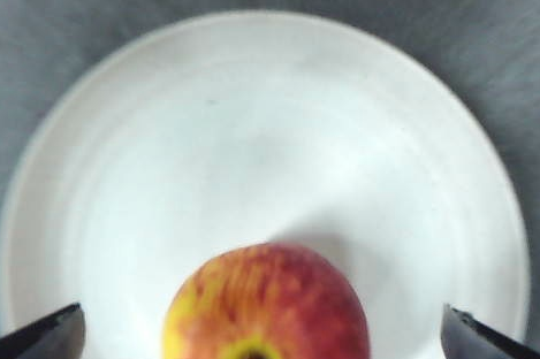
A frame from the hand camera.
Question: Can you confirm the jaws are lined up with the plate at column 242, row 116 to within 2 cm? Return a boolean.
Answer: False

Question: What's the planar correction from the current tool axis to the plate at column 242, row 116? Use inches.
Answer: 0.5 left; 1.3 up

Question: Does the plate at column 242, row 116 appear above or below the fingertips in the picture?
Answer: Above

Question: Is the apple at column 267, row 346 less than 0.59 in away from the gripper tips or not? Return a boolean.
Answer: False

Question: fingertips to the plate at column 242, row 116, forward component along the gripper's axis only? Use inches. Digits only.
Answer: 4.0

